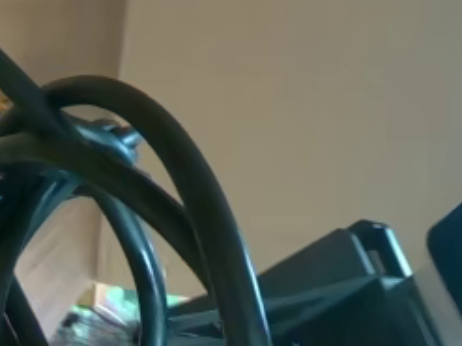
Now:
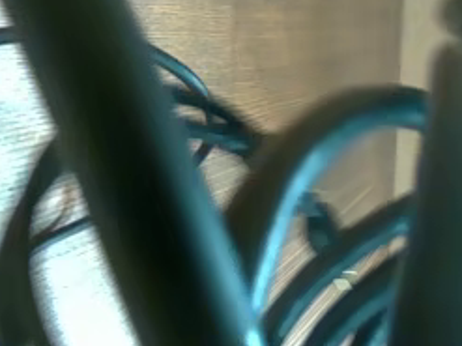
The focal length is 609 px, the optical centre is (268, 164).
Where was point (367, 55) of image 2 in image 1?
[88, 2]
